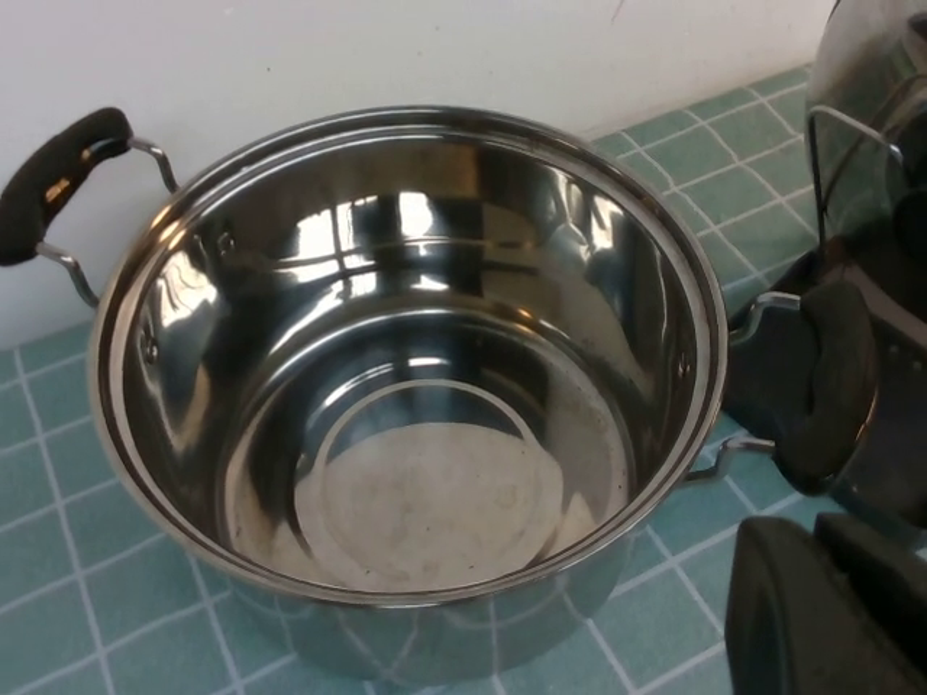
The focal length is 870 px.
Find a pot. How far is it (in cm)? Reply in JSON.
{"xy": [439, 293], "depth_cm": 47.0}
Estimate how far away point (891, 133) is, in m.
0.374
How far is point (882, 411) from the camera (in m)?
0.466
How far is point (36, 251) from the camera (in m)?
0.326
